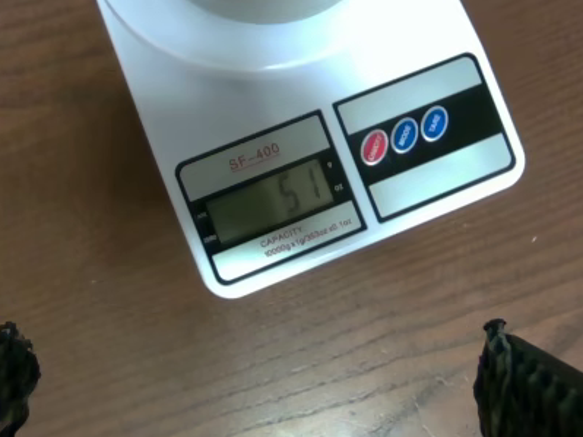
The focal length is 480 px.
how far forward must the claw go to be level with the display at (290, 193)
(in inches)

Ignoring sideways offset, the display at (290, 193) is ahead of the fingertips along the gripper's axis by 4.4 inches.

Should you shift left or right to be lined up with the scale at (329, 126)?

Relative to my fingers, the scale at (329, 126) is on my right.

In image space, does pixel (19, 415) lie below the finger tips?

Yes.

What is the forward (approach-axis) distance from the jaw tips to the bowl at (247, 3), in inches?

Ignoring sideways offset, the bowl at (247, 3) is ahead of the fingertips along the gripper's axis by 4.4 inches.

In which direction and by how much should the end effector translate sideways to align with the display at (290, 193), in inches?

Taken left-right from the claw, the display at (290, 193) is located 0.5 inches right.

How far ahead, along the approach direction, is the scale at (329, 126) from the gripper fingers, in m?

The fingertips would draw level with the scale at (329, 126) after a forward move of 0.128 metres.

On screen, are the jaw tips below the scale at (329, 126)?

Yes.

